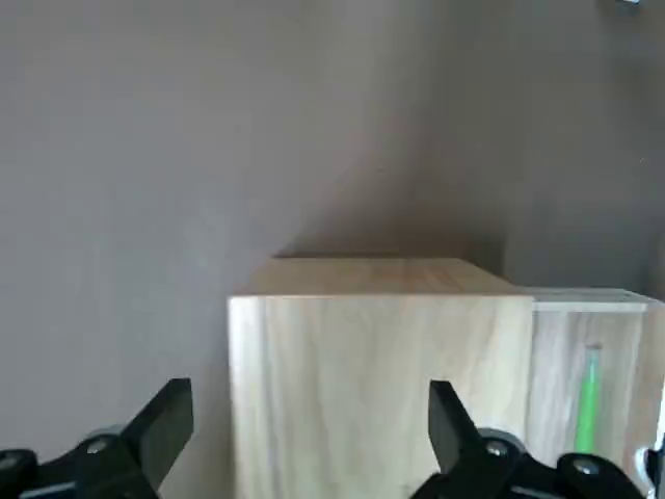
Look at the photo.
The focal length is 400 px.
The point at (441,376) appears at a camera distance of 36 cm.
The camera sees the point at (289,154) at a depth of 53 cm.
The distance between the camera and the point at (601,112) comes out to 52 cm.
Between the point at (157,199) and the point at (580,470), the one more in the foreground is the point at (580,470).
Going straight from the point at (157,199) to the point at (441,376) covers 42 cm.
Of the point at (333,444) and the point at (197,121), the one farther from the camera is the point at (197,121).
In the real scene, the point at (289,154) and the point at (580,470) are separated by 49 cm, point to point.
